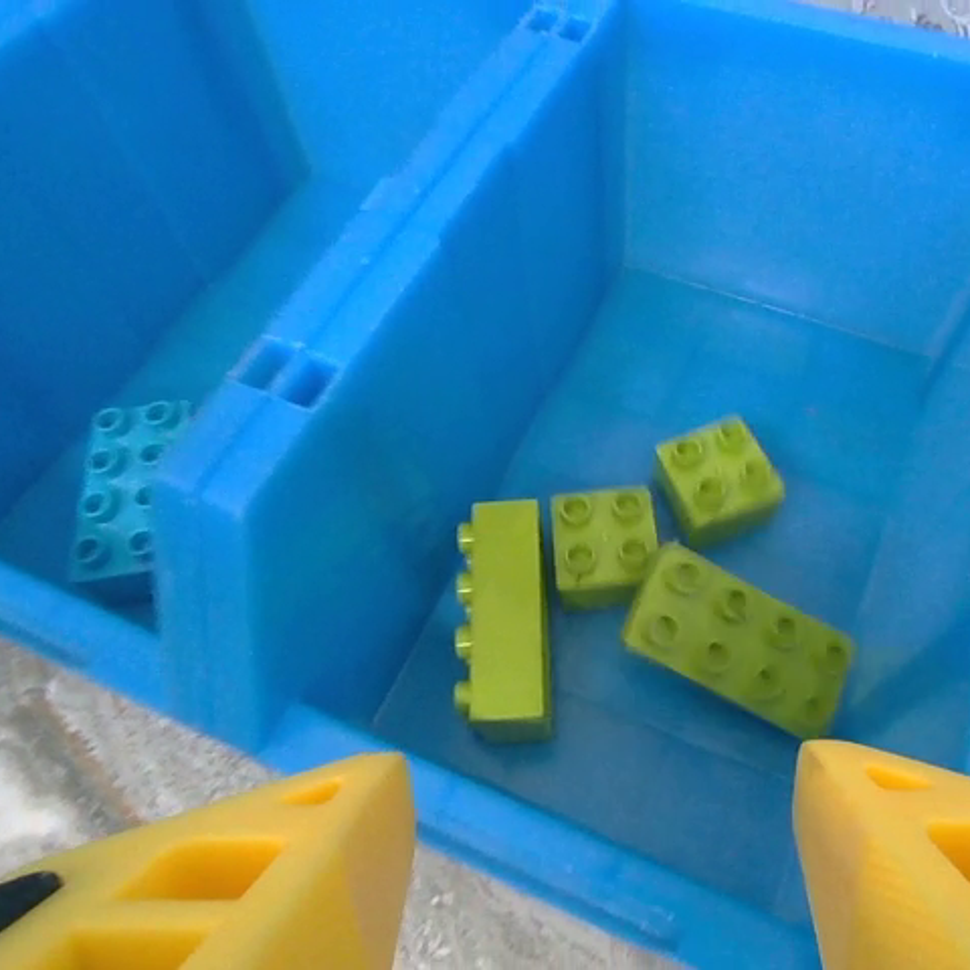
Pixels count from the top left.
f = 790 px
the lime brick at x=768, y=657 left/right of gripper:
right
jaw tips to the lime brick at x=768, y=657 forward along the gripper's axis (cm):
11.0
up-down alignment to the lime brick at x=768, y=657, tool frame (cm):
down: 6.6
